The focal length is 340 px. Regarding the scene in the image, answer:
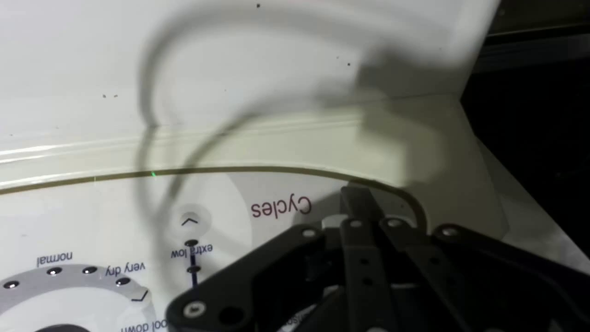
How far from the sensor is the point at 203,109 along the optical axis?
0.603 ft

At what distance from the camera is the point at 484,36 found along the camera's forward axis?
0.621 feet

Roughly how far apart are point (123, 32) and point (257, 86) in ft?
0.216

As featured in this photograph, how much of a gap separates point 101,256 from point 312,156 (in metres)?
0.114

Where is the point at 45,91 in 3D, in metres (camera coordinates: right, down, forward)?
(-0.119, -0.036, 0.160)

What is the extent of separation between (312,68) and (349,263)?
0.117 m

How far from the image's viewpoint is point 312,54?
0.175 metres

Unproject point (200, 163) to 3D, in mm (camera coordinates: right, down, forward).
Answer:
(-51, -2, 179)

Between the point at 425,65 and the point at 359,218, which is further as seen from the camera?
the point at 425,65

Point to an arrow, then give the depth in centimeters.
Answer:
[190, 222], 16.6 centimeters

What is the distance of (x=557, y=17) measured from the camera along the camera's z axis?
3.592ft

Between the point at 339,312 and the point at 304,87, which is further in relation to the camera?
the point at 304,87

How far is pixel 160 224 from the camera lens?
164 millimetres

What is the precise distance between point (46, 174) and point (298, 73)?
0.450ft

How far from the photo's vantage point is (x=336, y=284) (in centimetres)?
12.7

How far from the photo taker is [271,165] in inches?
7.16

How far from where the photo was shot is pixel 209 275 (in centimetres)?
15.8

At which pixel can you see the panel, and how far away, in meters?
[111, 216], 0.163 meters

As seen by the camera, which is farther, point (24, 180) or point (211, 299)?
point (24, 180)
